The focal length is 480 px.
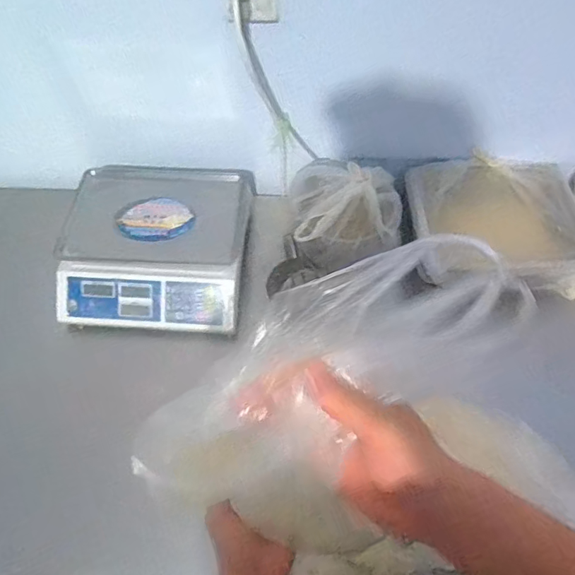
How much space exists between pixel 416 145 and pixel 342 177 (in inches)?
11.17

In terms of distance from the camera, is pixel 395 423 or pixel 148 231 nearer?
pixel 395 423

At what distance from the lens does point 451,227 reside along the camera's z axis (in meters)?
1.007

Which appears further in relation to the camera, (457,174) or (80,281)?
(457,174)

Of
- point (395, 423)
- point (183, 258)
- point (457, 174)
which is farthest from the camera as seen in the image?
point (457, 174)

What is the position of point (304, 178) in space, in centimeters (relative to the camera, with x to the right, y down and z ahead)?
(3.6, -23.5, 103.4)

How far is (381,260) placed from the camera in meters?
0.282

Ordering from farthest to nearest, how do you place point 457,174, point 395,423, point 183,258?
point 457,174 → point 183,258 → point 395,423

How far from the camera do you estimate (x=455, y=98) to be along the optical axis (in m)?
0.949

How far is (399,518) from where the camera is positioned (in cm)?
33.3

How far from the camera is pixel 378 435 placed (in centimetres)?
30.8

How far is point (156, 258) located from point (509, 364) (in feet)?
2.382

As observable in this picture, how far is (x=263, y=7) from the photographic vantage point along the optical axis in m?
0.771

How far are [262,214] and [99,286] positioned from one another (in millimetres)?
396

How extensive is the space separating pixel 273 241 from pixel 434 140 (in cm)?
41.9

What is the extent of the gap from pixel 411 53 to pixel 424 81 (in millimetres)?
61

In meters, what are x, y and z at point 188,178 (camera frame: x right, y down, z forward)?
(-0.211, -0.232, 1.020)

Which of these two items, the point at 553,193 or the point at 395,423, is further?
the point at 553,193

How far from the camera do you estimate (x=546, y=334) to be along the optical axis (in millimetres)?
958

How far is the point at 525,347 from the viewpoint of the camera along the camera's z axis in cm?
96.1

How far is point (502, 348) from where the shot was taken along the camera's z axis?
0.969 m

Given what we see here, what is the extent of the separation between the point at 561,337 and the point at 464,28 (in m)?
0.612

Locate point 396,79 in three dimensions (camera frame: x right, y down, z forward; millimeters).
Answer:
(218, -416, 960)
